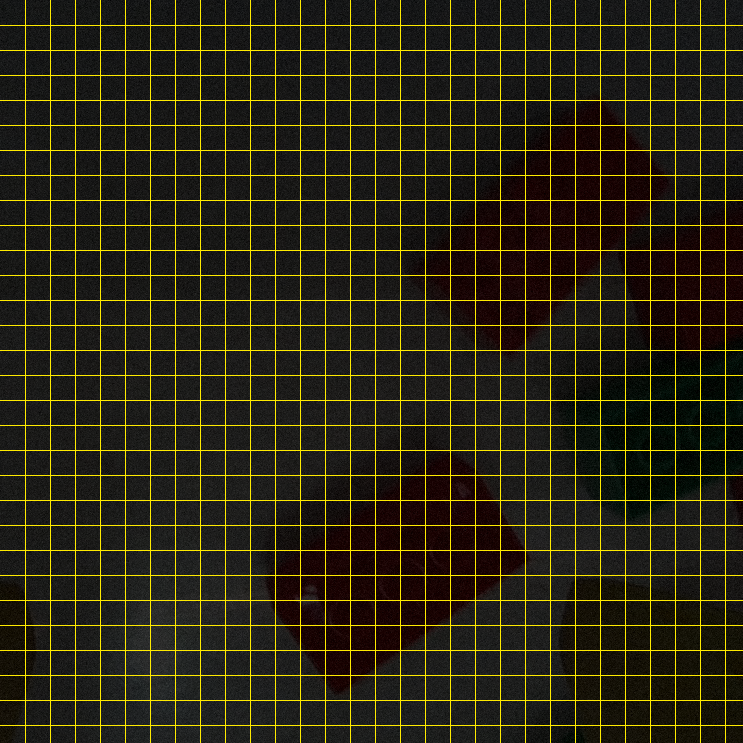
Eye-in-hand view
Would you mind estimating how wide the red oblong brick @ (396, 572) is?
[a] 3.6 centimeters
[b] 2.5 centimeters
a
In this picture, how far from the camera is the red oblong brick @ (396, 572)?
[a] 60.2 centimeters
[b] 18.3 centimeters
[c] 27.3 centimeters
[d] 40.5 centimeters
b
